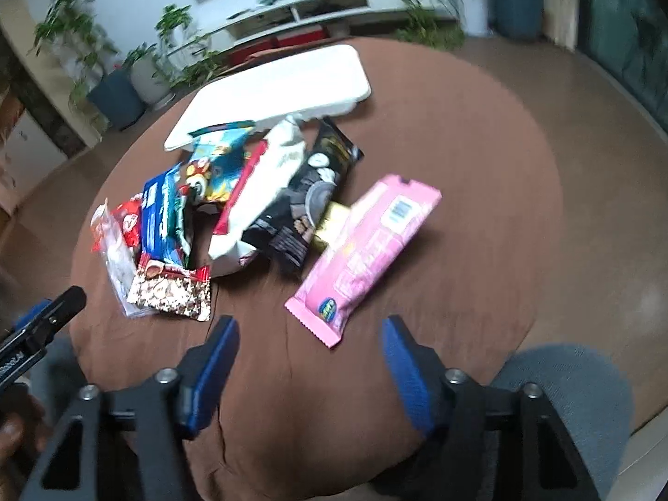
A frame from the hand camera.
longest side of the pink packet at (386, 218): 12.6 centimeters.
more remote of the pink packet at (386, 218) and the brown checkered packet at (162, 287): The brown checkered packet.
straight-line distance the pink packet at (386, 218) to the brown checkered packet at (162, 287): 19.4 centimeters.
